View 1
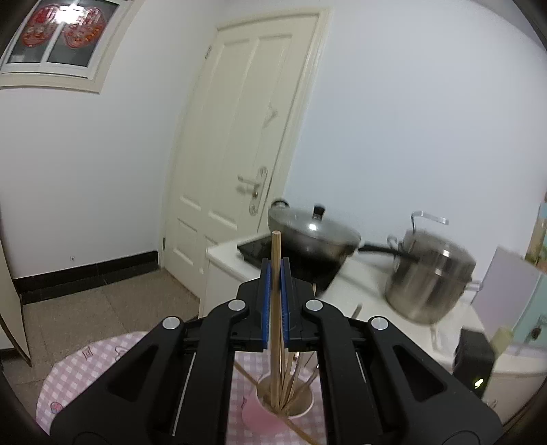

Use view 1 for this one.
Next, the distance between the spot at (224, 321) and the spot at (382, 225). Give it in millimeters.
about 852 mm
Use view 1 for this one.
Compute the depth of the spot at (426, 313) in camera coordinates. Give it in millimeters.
about 426 mm
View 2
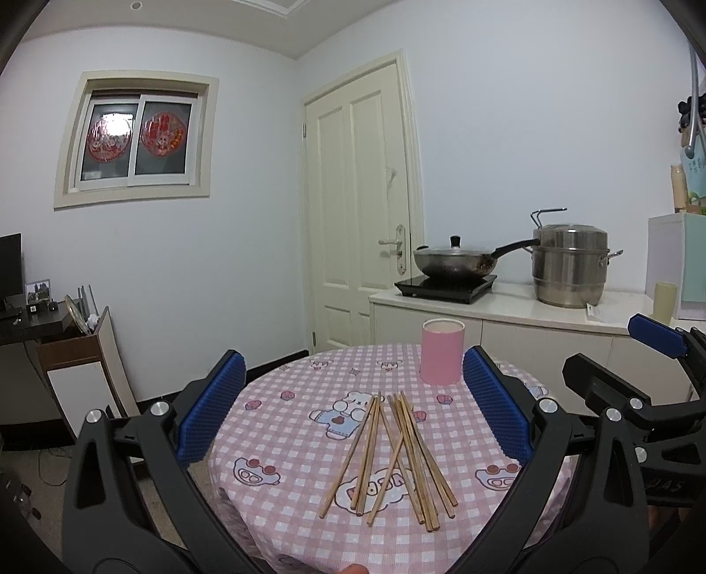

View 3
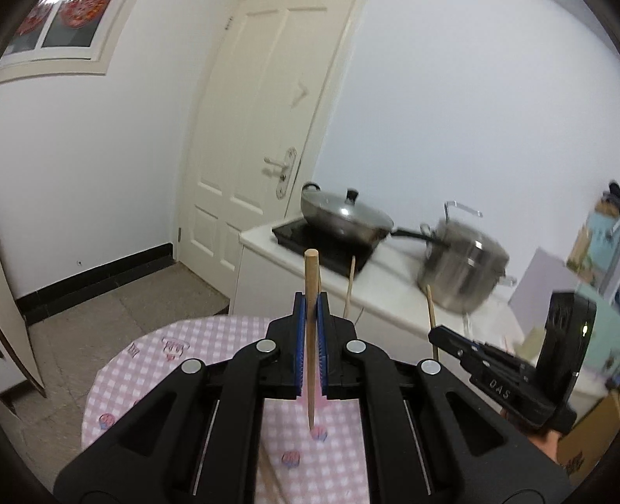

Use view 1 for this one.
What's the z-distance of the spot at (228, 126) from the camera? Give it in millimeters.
about 1128 mm
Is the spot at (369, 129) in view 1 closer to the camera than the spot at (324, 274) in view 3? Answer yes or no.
no
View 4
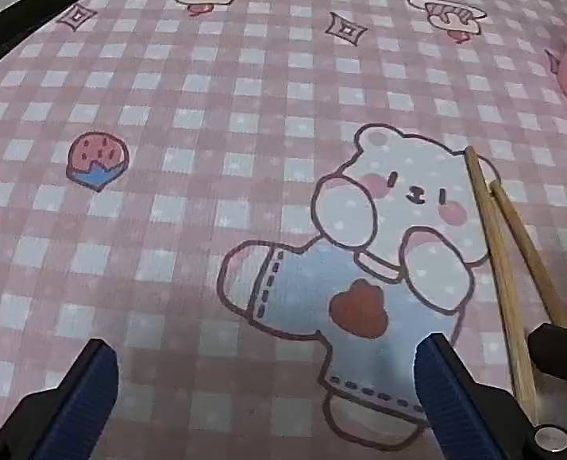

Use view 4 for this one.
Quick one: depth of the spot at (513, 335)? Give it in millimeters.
about 156 mm
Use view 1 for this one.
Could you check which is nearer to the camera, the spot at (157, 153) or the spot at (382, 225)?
the spot at (382, 225)
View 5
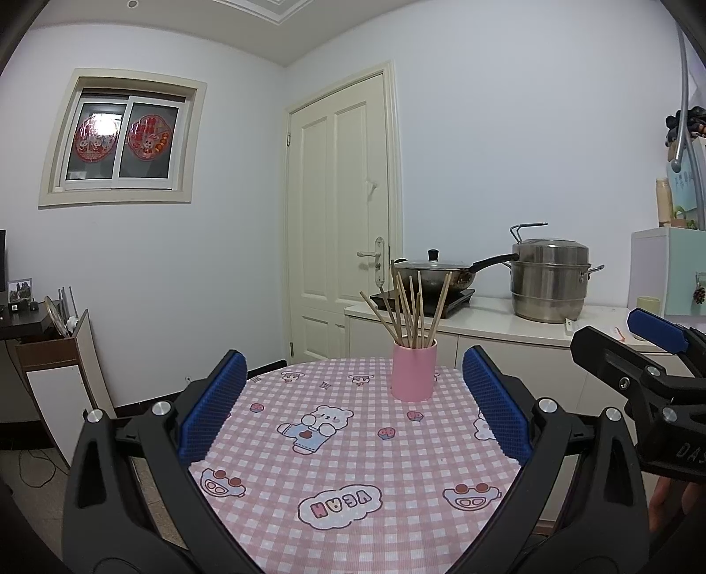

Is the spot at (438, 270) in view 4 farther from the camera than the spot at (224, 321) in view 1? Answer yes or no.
yes
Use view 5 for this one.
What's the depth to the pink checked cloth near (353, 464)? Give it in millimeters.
about 291 mm
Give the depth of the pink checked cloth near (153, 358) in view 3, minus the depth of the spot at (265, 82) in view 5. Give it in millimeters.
-1354 mm
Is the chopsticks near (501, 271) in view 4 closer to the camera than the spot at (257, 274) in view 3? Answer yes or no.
yes
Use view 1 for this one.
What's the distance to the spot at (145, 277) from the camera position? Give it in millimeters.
about 1363 mm
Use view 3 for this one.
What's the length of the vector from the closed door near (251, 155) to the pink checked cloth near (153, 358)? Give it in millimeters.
about 1070 mm
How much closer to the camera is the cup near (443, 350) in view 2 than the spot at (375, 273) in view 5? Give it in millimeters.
972 mm
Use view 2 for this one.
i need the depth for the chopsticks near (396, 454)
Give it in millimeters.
about 279 mm
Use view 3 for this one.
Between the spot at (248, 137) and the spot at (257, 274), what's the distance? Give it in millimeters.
about 811 mm
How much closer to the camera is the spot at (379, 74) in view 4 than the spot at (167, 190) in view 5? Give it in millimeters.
1055 mm
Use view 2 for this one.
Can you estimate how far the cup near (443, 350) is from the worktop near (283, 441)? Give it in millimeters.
about 299 mm
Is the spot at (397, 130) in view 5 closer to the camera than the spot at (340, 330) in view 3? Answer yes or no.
no
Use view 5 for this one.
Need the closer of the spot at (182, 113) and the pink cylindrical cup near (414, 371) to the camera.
the pink cylindrical cup near (414, 371)
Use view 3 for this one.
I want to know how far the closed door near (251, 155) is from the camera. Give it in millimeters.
about 1147 mm
